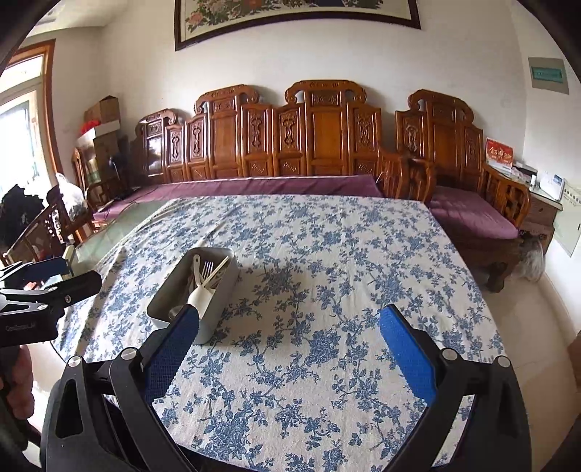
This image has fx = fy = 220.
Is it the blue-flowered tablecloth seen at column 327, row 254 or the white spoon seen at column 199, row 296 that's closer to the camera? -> white spoon
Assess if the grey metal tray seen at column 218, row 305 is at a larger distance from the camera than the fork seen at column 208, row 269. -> nope
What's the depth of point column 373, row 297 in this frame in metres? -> 0.398
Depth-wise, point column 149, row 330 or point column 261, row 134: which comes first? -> point column 149, row 330
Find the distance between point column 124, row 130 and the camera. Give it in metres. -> 1.550
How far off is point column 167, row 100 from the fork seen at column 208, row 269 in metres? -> 1.762
